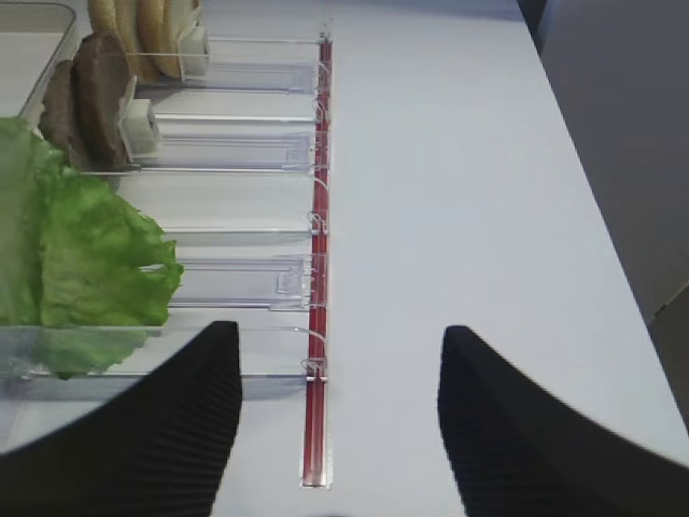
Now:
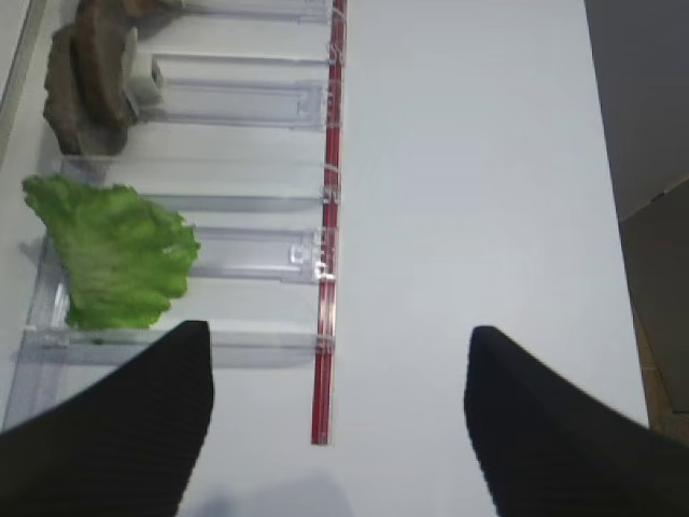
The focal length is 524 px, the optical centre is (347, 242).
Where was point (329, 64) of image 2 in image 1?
[316, 123]
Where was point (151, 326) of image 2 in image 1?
[124, 361]
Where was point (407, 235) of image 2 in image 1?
[401, 263]
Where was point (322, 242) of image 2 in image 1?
[312, 269]
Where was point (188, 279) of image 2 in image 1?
[170, 309]
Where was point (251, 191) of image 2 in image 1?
[239, 227]
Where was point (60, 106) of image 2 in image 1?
[55, 118]
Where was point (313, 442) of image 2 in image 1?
[305, 482]
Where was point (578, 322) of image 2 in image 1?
[593, 343]
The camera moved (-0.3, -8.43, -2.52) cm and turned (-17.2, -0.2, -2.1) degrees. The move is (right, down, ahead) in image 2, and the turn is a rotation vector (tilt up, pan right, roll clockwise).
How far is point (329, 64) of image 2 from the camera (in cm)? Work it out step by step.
In image 1: (316, 123)
Lens distortion: small
With the camera's turn undone = (316, 123) rotated by (17.2, 0.2, 2.1) degrees = (322, -62)
Disparity in y = -62 - 64 = -126 px
Pixels from centre = -62 - 242 = -304 px
Depth = (focal length * move down - pixels from centre * move ahead) / disparity = (524 * (-8.43) - (-304) * (-2.52)) / (-126) = (-4417.32 - 766.08) / (-126) = -5183.4 / (-126) = 41.1 cm
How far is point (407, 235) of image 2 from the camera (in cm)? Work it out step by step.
In image 1: (401, 263)
Lens distortion: small
With the camera's turn undone = (401, 263) rotated by (17.2, 0.2, 2.1) degrees = (407, 105)
Disparity in y = 105 - 235 = -130 px
Pixels from centre = 105 - 242 = -137 px
Depth = (focal length * move down - pixels from centre * move ahead) / disparity = (524 * (-8.43) - (-137) * (-2.52)) / (-130) = (-4417.32 - 345.24) / (-130) = -4762.56 / (-130) = 36.6 cm
